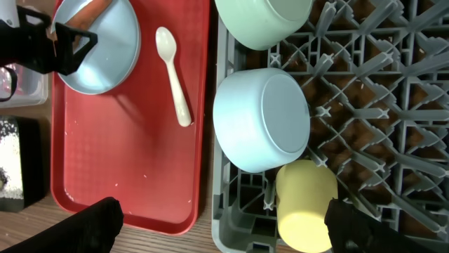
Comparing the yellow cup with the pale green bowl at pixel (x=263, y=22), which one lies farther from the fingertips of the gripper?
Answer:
the pale green bowl
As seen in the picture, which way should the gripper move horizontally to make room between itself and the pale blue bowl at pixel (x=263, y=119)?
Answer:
left
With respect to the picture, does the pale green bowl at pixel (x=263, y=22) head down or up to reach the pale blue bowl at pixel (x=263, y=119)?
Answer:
down
